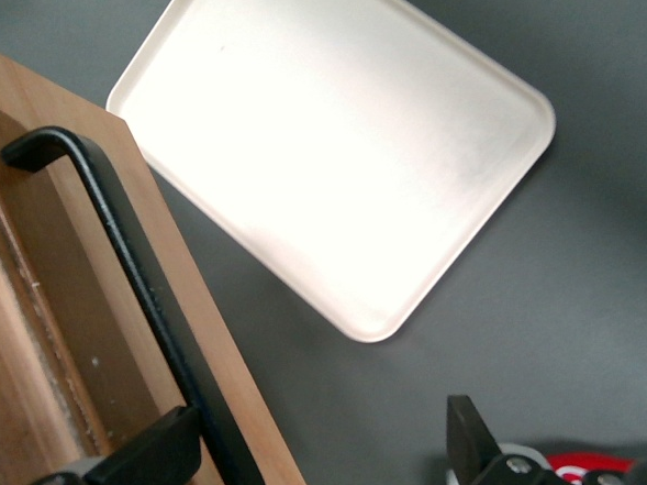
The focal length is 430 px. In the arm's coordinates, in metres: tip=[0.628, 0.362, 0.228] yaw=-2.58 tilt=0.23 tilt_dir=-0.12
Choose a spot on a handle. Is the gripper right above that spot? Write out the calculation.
Handle: at (35, 150)
Going straight down, the gripper lands at: (383, 318)
Gap right in the picture: about -0.105 m
Gap up in the picture: about 0.097 m
Picture right, in the arm's axes = (cos(yaw), sin(yaw)) = (cos(-2.58), sin(-2.58)) = (-0.846, -0.533)
Picture up, in the arm's axes = (-sin(yaw), cos(yaw)) = (0.533, -0.846)
Move = gap right * picture right + gap up * picture up = -0.105 * (-0.846, -0.533) + 0.097 * (0.533, -0.846) = (0.141, -0.026) m
Target = tip + move = (0.628, 0.362) + (0.141, -0.026) = (0.769, 0.336) m
Distance to move = sqrt(0.141^2 + (-0.026)^2) = 0.143 m
Lined up (within 0.02 m)? 0.143 >= 0.02, so no
